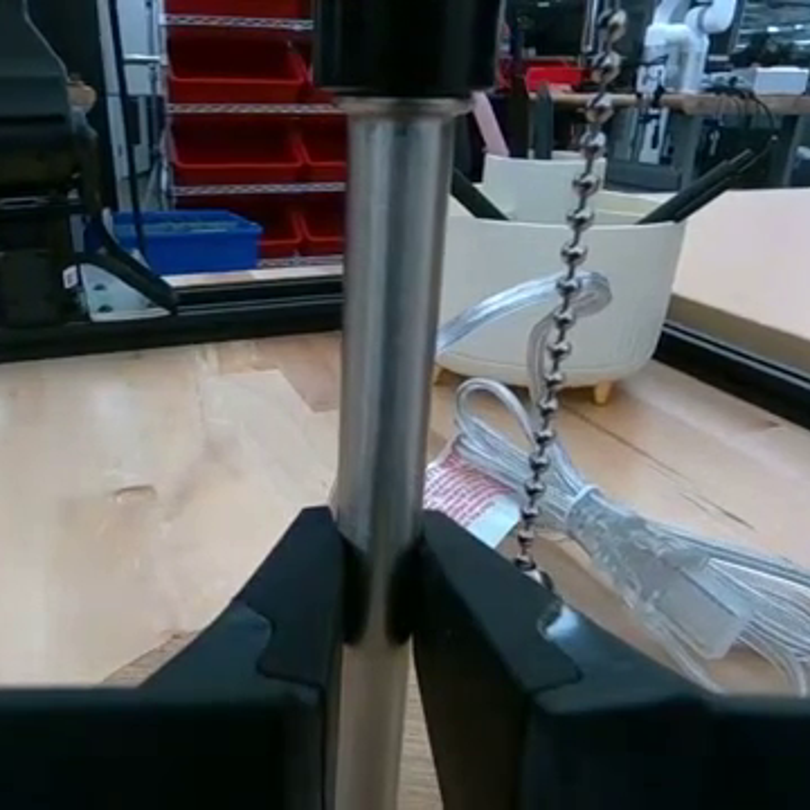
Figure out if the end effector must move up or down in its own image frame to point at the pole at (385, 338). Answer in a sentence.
Seen from the hand camera, aiming at the pole at (385, 338) calls for a shift up.
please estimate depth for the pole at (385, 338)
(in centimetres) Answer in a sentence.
The estimated depth of the pole at (385, 338) from the camera is 8.2 cm.
